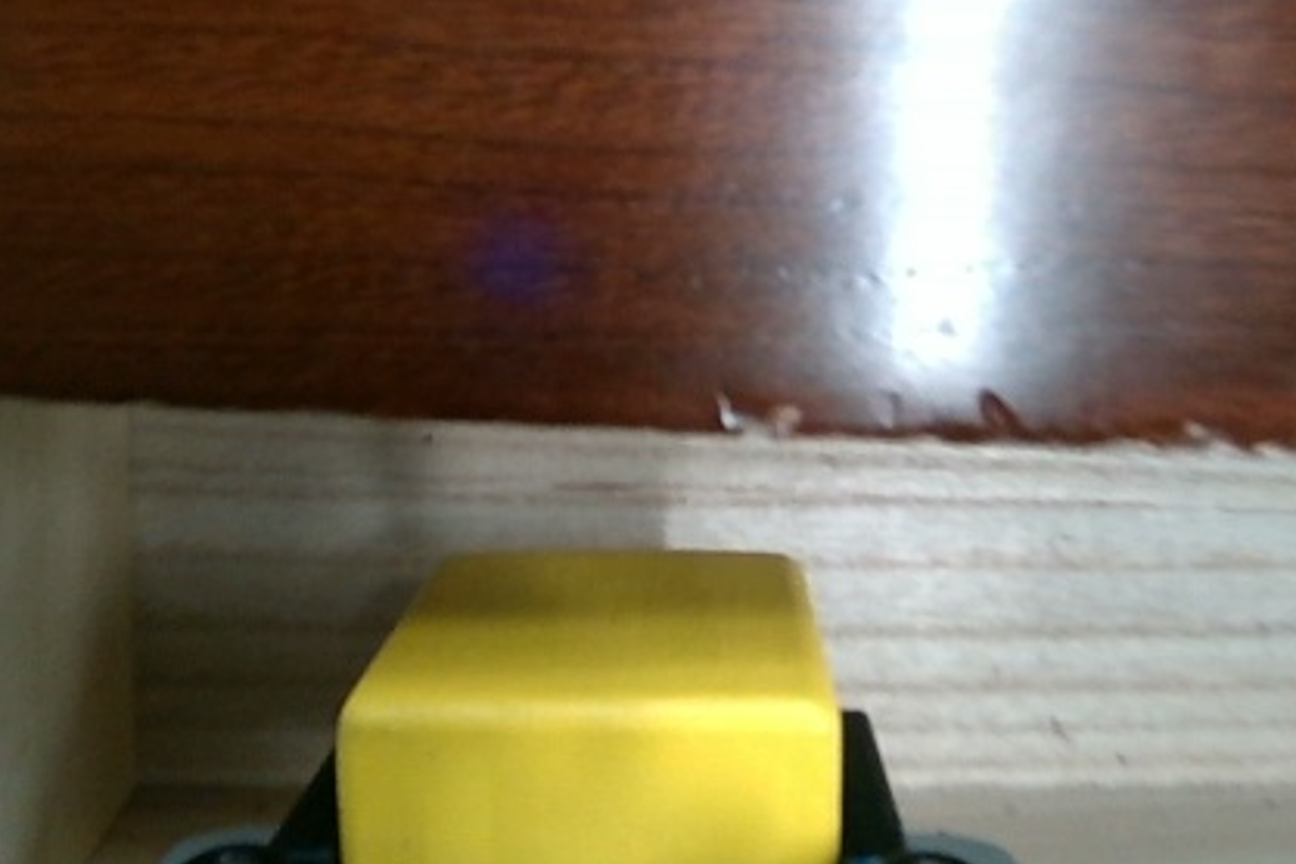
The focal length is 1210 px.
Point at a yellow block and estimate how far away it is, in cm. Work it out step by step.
Location: (592, 738)
Edge pixels: (343, 815), (837, 815)
Apparent span = 837 - 343 = 494 px
Actual span ≈ 4.9 cm
Distance from the camera = focal length · actual span / apparent span = 1210 · 4.9 / 494 = 12.0 cm
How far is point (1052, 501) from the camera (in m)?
0.217
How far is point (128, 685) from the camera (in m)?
0.201
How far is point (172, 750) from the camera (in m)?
0.205
